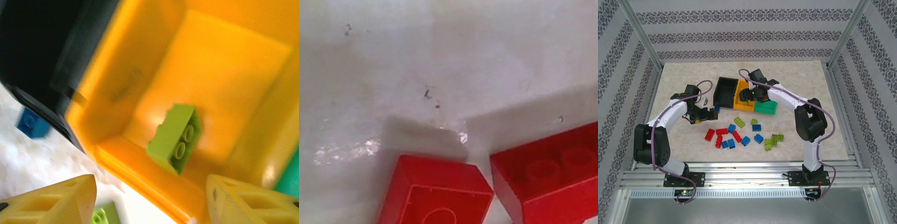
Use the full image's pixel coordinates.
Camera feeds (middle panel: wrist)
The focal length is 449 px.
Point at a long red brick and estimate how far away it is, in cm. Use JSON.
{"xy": [584, 174], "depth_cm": 16.8}
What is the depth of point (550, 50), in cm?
17.5
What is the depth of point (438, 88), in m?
0.163
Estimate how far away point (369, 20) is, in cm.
14.7
